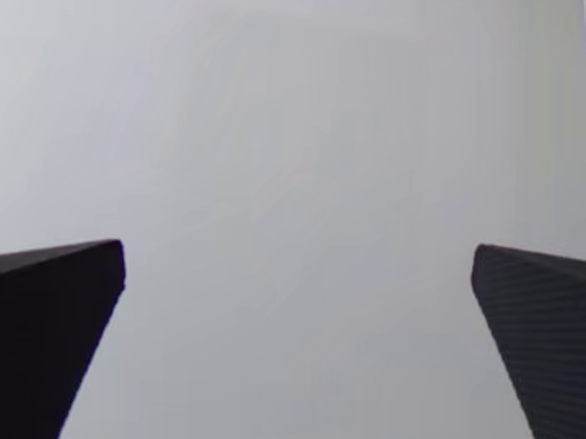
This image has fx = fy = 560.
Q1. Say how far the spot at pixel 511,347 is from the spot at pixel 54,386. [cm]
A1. Approx. 7.9 cm.

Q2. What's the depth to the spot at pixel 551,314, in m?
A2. Approx. 0.081 m.

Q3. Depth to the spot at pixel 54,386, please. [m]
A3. Approx. 0.083 m.

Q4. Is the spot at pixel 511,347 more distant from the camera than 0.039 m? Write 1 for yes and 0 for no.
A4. 1

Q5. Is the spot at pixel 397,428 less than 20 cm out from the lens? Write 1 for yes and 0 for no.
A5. 0

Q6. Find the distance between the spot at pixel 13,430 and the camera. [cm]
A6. Approx. 7.2 cm.

